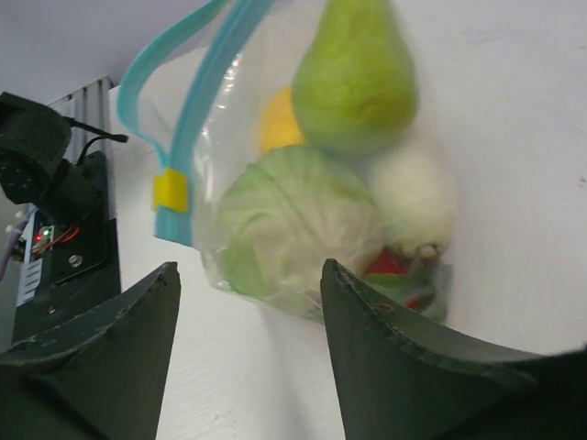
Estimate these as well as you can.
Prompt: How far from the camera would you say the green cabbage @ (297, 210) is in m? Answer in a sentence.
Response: The camera is 0.208 m from the green cabbage @ (297, 210).

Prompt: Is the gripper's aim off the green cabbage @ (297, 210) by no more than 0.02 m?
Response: no

